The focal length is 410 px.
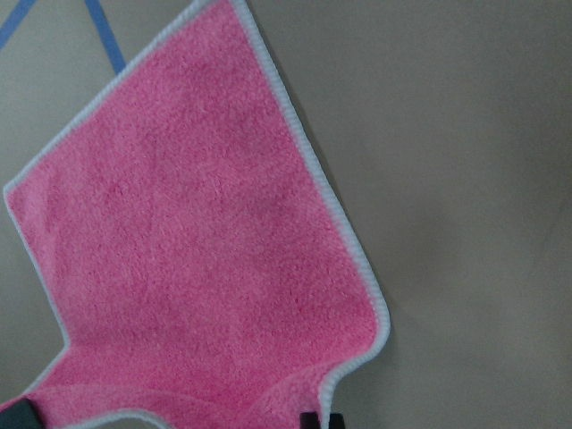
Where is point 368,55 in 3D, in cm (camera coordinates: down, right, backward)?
(-6.9, 3.6, -18.0)

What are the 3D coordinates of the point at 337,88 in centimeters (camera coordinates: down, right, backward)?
(-5.7, 2.3, -18.9)

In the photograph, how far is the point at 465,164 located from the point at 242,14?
0.418 feet

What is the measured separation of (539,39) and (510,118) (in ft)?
0.094

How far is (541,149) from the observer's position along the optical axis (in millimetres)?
155

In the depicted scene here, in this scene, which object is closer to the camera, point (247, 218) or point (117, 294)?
point (247, 218)

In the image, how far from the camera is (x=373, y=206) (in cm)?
19.1

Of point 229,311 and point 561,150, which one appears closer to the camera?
point 561,150

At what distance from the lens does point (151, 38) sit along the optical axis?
0.236 meters

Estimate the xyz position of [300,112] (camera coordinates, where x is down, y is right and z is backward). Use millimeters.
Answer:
(-49, 7, -200)

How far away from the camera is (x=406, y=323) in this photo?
0.633 ft

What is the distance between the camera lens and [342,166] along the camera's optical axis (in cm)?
19.5

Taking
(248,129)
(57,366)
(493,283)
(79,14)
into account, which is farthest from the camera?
(57,366)

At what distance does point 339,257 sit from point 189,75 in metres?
0.126

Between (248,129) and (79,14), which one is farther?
(79,14)

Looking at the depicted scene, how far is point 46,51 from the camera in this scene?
284 mm

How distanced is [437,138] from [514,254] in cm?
5.6

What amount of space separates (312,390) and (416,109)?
0.123 metres

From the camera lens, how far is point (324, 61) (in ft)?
0.622

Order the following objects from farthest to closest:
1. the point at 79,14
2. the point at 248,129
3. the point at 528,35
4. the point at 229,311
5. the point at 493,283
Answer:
the point at 79,14
the point at 229,311
the point at 248,129
the point at 493,283
the point at 528,35

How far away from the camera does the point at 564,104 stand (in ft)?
0.490

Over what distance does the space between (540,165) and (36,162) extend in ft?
1.063

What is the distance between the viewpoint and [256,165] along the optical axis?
212 millimetres
